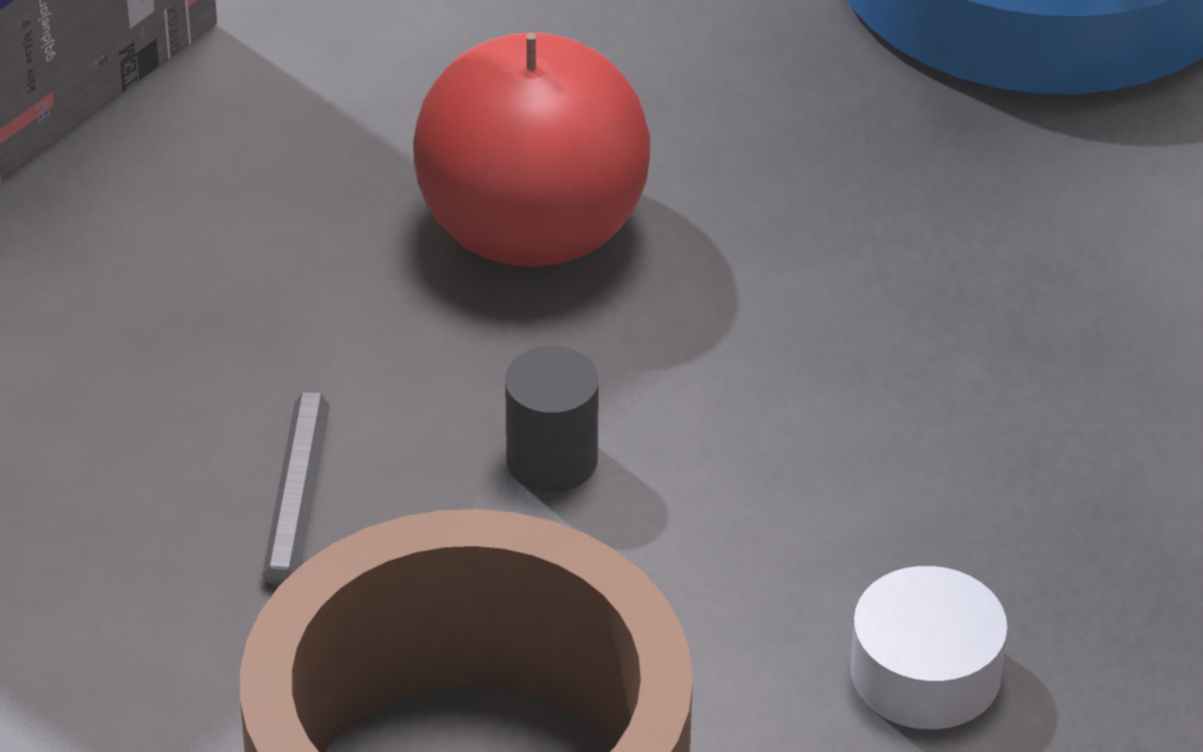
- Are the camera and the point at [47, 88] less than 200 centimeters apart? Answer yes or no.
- yes
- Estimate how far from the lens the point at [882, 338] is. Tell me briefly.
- 106.3 centimeters or so.
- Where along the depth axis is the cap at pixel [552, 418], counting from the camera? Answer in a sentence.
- The cap at pixel [552, 418] sits about 100.6 centimeters away.
